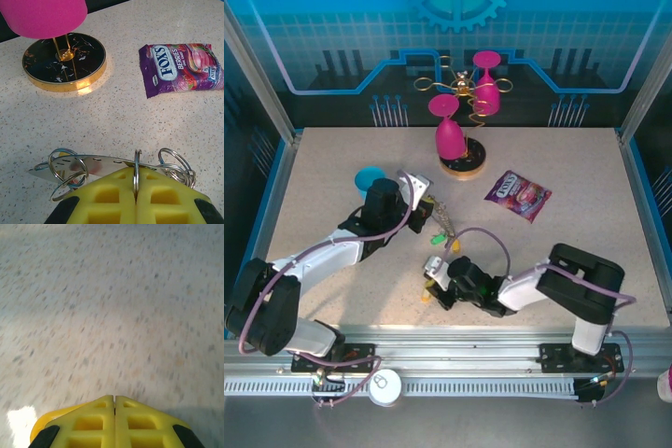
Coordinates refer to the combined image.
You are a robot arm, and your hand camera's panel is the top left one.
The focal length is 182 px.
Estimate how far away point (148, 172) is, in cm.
8.5
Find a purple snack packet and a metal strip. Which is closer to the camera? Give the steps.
Purple snack packet: at (183, 68), depth ≈ 33.6 cm
Metal strip: at (92, 164), depth ≈ 11.3 cm
Comparison: 11.3 < 33.6
Answer: metal strip
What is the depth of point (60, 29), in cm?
17.8
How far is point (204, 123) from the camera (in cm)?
30.2
